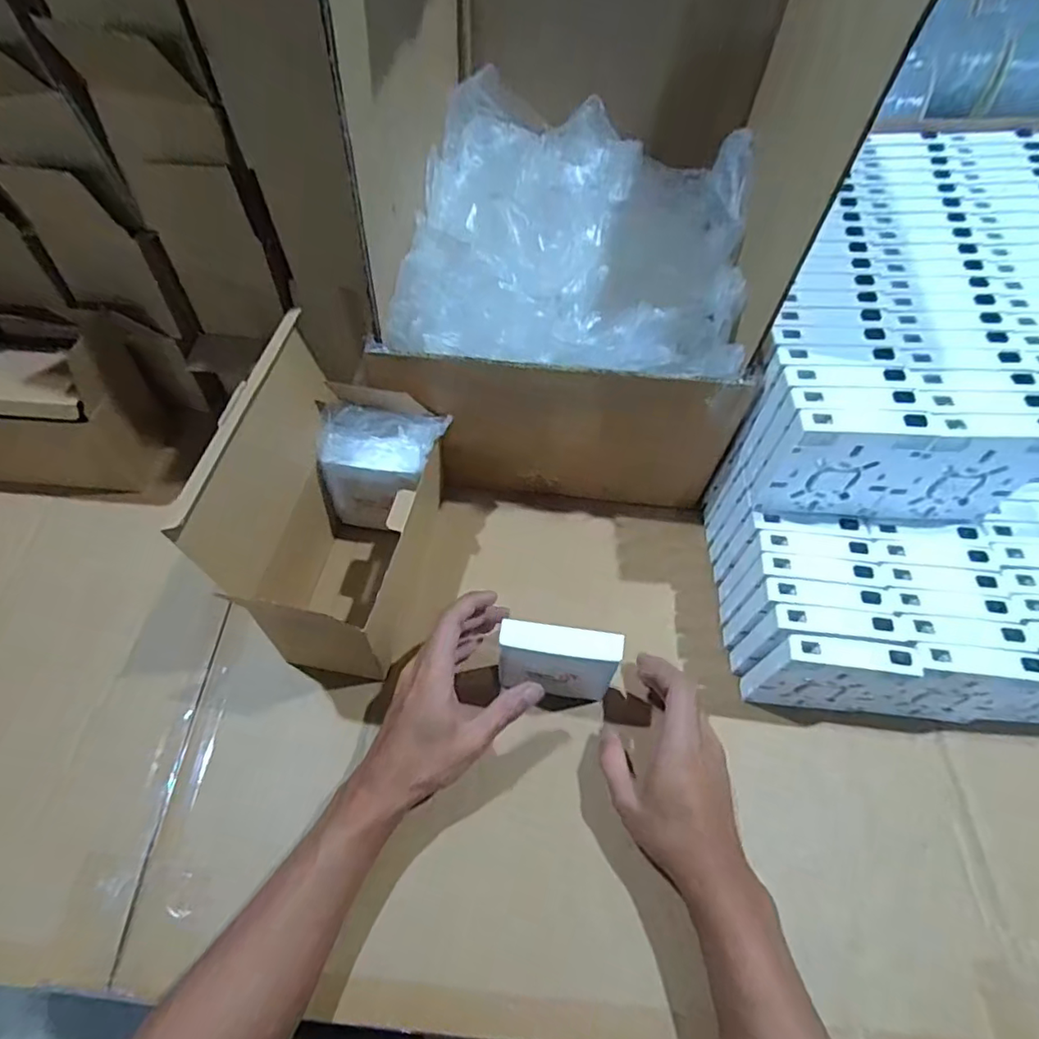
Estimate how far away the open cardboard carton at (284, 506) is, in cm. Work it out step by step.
Edge pixels: (196, 466), (420, 640)
Real size ≈ 22.7 cm
Apparent size = sqrt((420 - 196)^2 + (640 - 466)^2) = 284 px
Focal length ≈ 570 px
Distance = focal length * real size / apparent size = 570 * 22.7 / 284 = 45.6 cm
